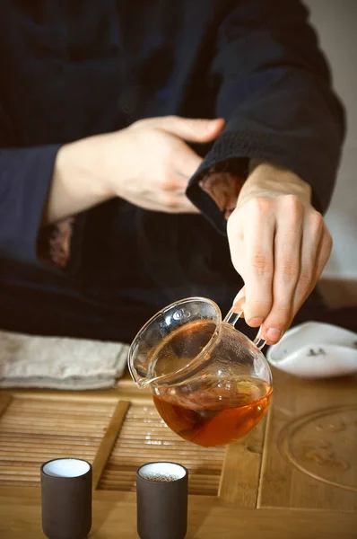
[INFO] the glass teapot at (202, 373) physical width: 9.0 centimetres.
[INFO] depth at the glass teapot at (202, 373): 64.5 centimetres.
